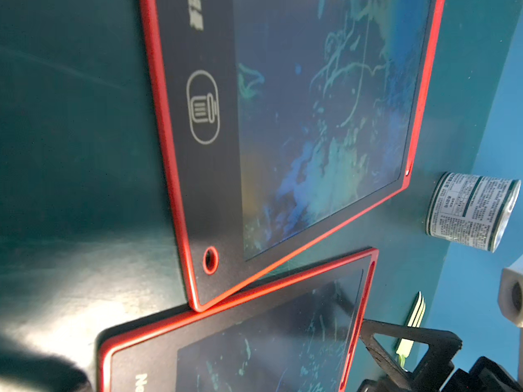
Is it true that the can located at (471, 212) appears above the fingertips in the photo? Yes.
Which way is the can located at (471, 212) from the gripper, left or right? Right.
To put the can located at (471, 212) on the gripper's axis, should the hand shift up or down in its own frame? Down.
